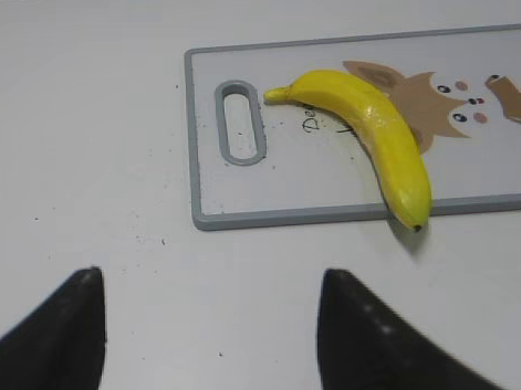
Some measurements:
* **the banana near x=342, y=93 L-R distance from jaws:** Right: 11.8 cm.
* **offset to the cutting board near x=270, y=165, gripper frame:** Right: 5.4 cm; down: 8.9 cm; forward: 33.2 cm.
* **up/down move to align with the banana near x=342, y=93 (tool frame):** Down: 3.5 cm.
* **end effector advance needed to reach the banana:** 36.6 cm.
